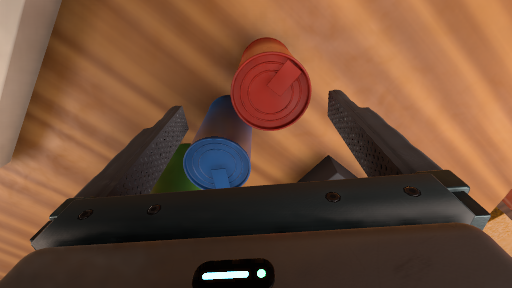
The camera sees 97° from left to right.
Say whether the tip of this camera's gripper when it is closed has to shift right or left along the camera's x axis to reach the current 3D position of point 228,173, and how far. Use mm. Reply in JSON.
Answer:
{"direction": "left", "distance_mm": 25}

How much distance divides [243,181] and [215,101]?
4.89 inches

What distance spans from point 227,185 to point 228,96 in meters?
0.12

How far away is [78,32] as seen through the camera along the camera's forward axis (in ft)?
0.86

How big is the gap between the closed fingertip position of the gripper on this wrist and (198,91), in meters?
0.12

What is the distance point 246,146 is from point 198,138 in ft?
0.14

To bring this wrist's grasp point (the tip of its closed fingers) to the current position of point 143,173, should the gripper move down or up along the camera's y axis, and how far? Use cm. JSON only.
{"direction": "down", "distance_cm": 4.7}

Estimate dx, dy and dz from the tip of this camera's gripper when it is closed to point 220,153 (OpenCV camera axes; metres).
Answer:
(-0.031, 0.039, -0.002)

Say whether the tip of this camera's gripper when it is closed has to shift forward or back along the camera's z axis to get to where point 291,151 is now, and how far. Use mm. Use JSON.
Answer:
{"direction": "forward", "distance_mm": 132}

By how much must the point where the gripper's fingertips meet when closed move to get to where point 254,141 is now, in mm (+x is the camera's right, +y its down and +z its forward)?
(-2, 27, 124)

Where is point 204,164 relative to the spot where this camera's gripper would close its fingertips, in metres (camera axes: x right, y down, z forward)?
(-0.047, 0.049, 0.004)

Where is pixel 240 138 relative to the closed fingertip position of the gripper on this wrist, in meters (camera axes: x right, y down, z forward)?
(-0.014, 0.025, 0.004)

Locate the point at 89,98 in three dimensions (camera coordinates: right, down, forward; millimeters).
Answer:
(-220, -60, 300)

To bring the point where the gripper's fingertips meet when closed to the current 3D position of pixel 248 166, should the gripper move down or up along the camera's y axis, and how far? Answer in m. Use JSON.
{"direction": "down", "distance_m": 0.051}

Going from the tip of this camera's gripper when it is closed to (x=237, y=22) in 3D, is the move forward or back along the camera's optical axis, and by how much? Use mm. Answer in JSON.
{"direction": "forward", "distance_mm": 49}

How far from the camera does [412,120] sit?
1.022ft

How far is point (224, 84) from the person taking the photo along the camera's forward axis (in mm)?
289

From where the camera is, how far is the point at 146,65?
0.914 feet

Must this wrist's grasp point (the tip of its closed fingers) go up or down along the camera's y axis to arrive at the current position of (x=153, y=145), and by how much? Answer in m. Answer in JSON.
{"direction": "down", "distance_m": 0.031}

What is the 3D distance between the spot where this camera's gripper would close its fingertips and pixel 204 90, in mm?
116
